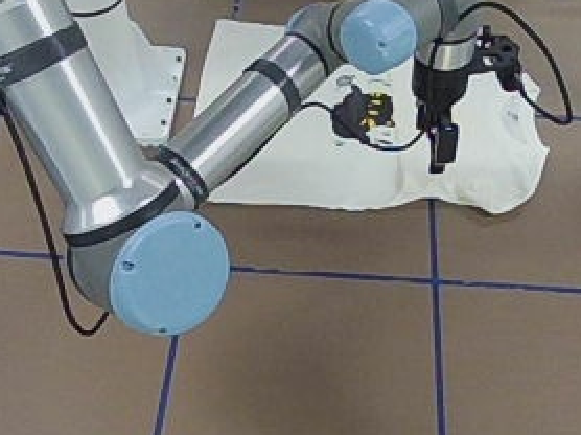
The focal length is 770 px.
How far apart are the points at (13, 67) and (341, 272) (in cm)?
70.5
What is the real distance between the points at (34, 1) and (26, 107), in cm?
8.5
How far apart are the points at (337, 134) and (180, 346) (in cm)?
51.7
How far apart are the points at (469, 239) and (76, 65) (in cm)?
80.6
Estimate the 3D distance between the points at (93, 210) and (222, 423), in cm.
49.2
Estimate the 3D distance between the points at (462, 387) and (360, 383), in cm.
14.9
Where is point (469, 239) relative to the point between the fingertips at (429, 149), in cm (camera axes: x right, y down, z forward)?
9.4, 12.0, 15.7
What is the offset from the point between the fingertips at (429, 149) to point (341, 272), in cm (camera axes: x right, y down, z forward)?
-12.1, 17.7, 11.5
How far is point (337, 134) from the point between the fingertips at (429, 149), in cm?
32.6
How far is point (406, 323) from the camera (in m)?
1.19
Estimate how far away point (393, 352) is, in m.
1.16
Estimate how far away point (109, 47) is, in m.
1.34
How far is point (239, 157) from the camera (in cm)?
89.9
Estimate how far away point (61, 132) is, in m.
0.65
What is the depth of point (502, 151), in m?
1.40
